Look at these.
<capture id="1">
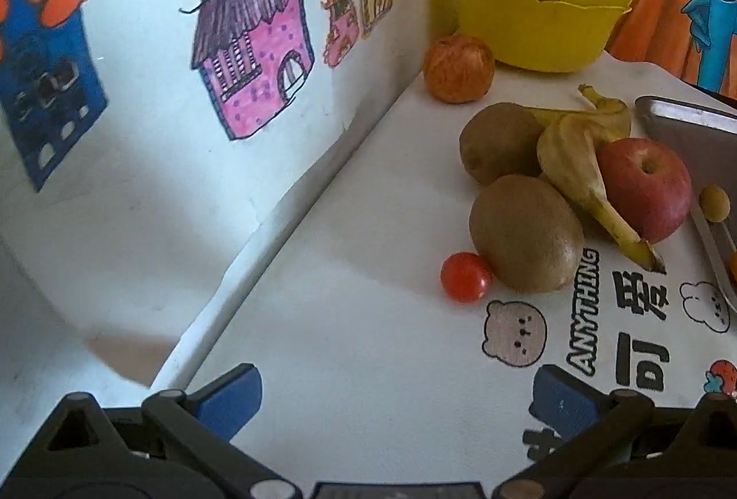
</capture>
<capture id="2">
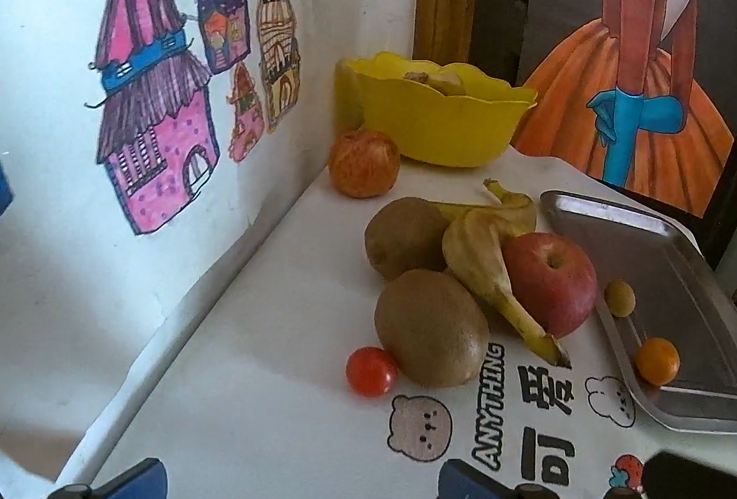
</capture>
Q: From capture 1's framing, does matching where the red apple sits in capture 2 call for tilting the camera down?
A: no
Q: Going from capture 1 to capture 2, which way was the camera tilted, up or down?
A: up
